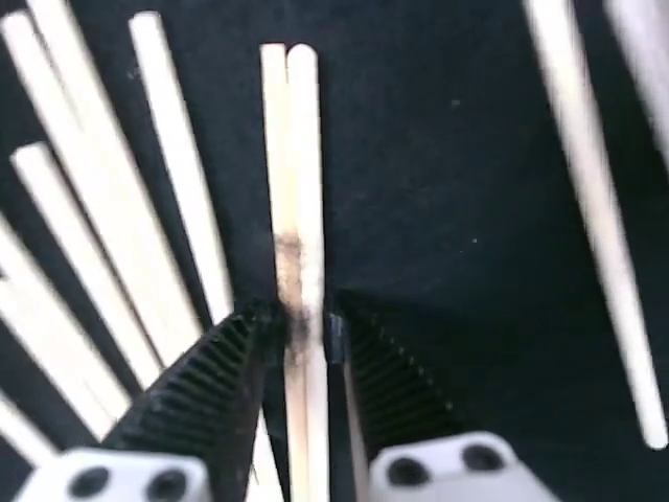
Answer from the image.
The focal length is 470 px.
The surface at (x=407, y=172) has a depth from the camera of 103 millimeters.
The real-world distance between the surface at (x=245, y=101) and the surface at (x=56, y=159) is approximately 44 millimeters.
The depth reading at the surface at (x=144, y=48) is 94 millimeters.
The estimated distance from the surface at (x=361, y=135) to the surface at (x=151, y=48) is 45 millimeters.
